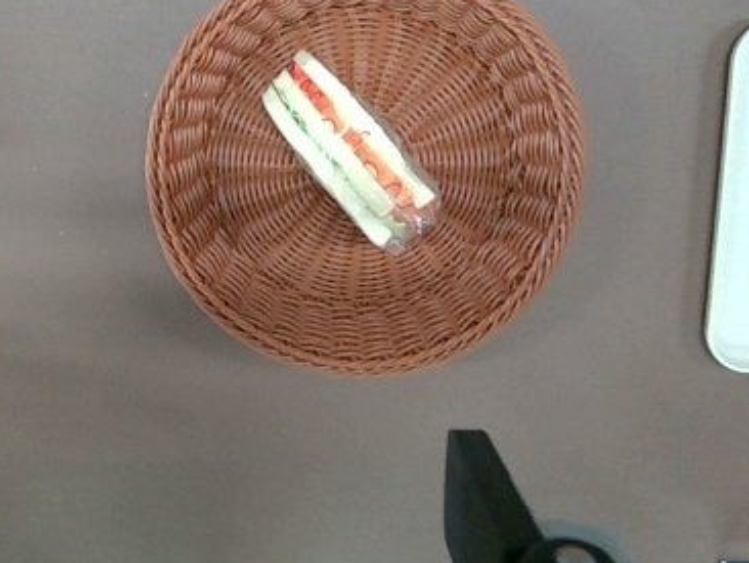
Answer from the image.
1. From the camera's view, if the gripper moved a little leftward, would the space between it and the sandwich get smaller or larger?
larger
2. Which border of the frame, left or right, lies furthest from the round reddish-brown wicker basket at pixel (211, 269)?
right
